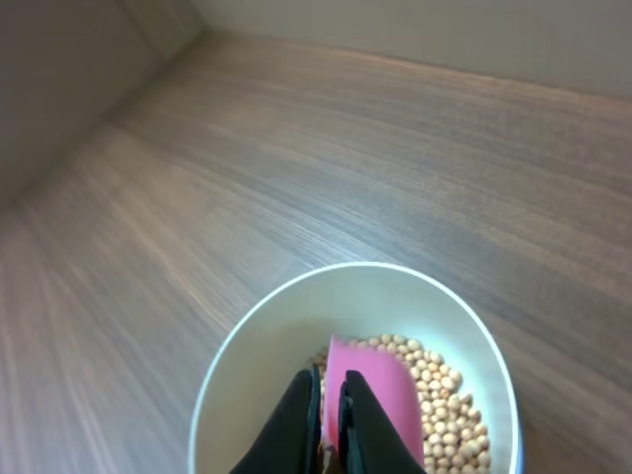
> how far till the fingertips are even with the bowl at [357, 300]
Close to 160 mm.
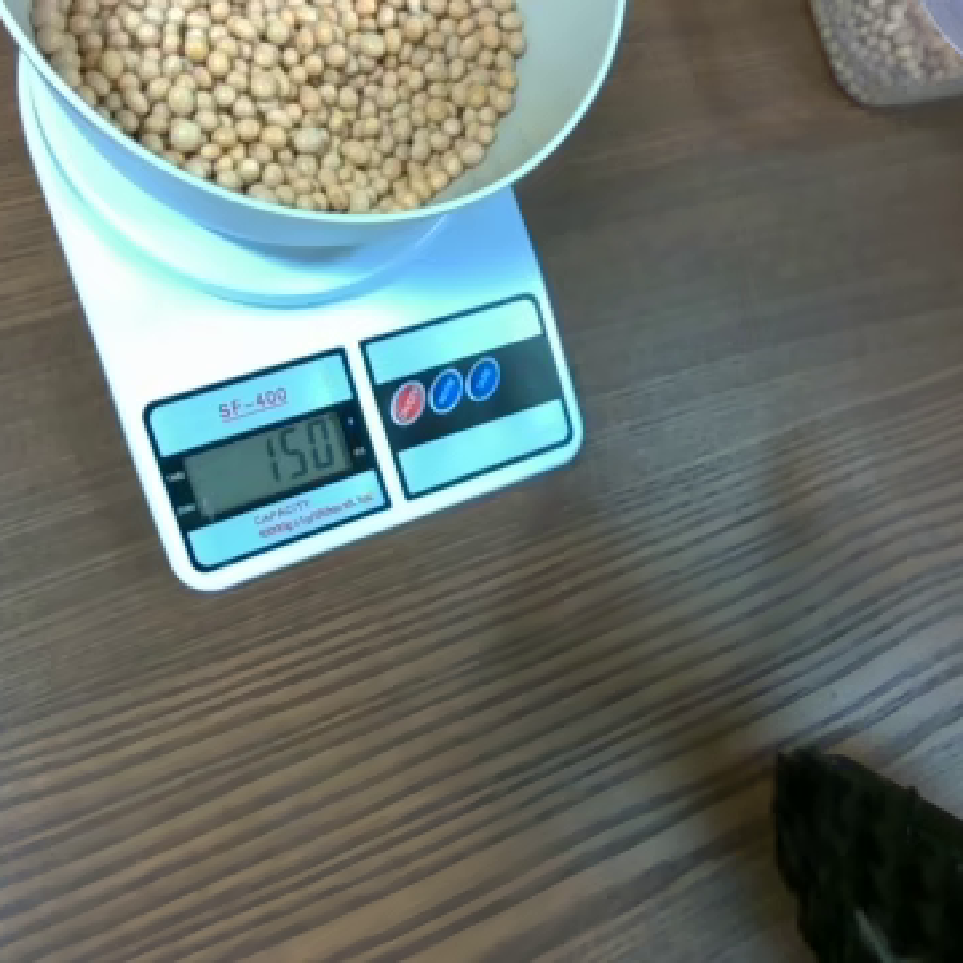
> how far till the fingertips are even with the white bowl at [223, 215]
Close to 152 mm.
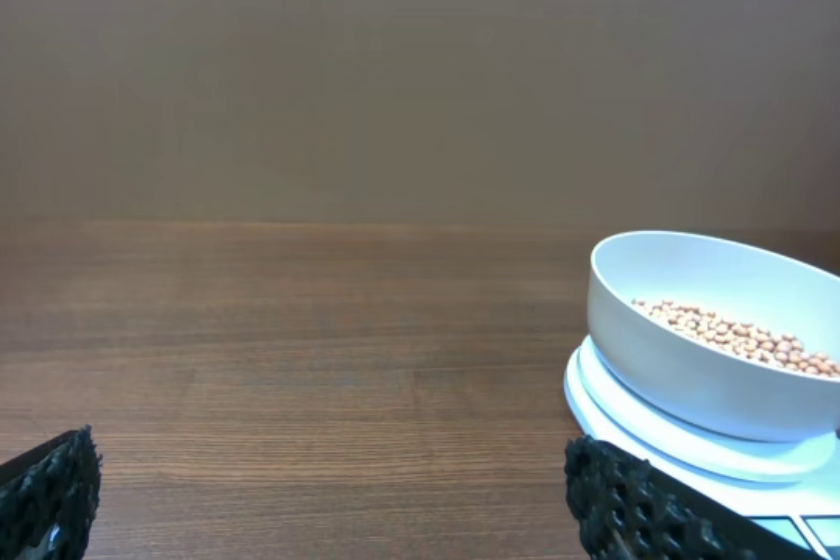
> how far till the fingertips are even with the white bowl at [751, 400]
Close to 132 mm.
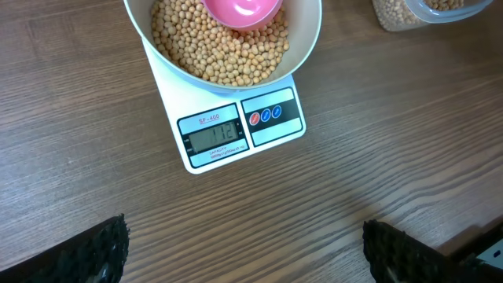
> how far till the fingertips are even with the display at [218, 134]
Close to 185 mm.
